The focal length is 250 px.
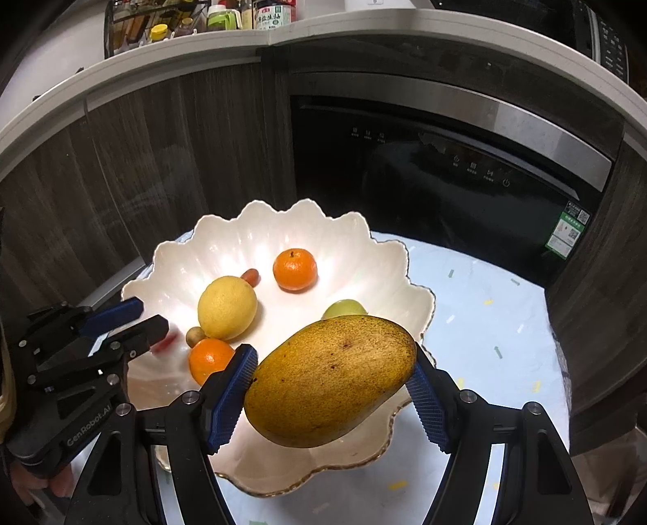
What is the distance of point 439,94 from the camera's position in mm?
272

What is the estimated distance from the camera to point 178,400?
2.65 inches

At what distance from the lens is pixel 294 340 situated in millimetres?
100

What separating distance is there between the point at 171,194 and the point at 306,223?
31.9 centimetres

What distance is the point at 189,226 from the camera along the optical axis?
48.0cm

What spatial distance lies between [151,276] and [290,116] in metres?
0.444

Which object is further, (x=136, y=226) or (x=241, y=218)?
(x=136, y=226)

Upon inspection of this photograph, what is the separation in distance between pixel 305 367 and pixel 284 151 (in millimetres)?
565

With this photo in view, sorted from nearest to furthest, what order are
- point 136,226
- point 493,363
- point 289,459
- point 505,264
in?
point 289,459 → point 493,363 → point 505,264 → point 136,226

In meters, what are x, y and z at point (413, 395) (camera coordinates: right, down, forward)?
(0.039, 0.057, 0.093)

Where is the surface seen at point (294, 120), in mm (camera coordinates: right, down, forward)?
(-65, -312, 487)

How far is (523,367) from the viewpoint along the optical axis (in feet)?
0.607

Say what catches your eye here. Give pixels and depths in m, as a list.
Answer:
- pale blue patterned tablecloth (488,308): 0.248 m

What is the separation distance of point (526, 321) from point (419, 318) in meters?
0.173

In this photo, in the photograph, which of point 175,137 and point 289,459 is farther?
point 175,137

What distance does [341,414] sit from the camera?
0.079 metres

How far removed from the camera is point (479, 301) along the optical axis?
256mm

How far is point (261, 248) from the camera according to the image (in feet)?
0.935
